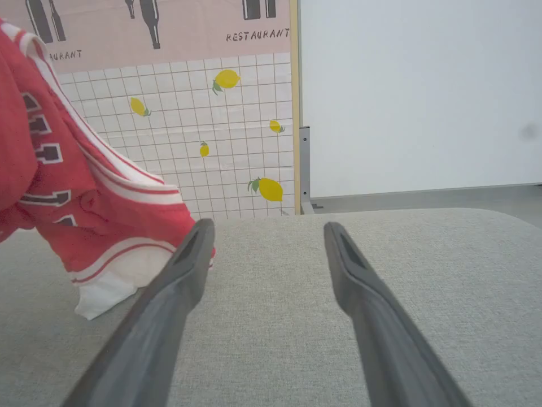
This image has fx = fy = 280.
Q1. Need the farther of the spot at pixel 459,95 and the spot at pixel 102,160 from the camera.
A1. The spot at pixel 459,95.

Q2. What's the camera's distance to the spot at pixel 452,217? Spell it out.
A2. Forty-three centimetres.

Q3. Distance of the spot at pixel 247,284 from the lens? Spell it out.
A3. Thirty centimetres.

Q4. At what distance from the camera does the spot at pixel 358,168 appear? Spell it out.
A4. One hundred twelve centimetres.

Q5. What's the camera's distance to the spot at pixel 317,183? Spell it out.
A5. One hundred fifteen centimetres.

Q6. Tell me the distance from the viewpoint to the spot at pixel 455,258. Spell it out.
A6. Thirty-three centimetres.

